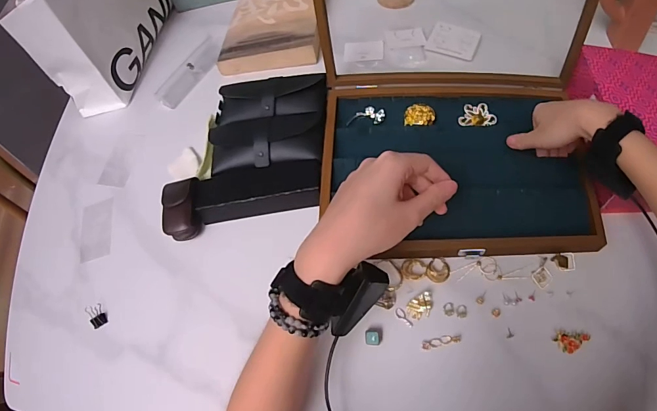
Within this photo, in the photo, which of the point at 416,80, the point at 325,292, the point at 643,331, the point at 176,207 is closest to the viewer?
the point at 325,292

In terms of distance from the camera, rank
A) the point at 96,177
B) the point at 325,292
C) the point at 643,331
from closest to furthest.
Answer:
the point at 325,292, the point at 643,331, the point at 96,177

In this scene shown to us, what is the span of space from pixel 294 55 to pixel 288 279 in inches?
16.66

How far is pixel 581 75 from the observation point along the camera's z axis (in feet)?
1.496

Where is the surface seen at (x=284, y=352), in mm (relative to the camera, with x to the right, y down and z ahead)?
(-39, 119, 316)

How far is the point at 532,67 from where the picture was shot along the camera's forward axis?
0.560m

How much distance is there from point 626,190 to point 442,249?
220 mm

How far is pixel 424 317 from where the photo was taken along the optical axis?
0.439m

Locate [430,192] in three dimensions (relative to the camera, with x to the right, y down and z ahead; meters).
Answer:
(0.090, -0.012, 0.350)

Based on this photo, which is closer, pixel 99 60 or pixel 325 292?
pixel 325 292

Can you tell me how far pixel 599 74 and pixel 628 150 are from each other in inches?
7.55

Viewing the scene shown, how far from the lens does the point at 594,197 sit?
0.434 m

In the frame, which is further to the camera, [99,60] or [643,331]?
[99,60]

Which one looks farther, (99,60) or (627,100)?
(99,60)

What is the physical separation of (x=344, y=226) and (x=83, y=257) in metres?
0.484

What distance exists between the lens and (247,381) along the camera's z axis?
335 mm

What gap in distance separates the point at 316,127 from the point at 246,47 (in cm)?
22.6

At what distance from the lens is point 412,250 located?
1.488 ft

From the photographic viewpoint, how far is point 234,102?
600 mm

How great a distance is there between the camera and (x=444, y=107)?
1.767ft

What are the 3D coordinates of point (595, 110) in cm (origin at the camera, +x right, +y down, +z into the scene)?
(25.8, -10.1, 32.9)

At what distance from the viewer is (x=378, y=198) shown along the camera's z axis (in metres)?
0.319

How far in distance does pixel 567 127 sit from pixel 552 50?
0.992 feet
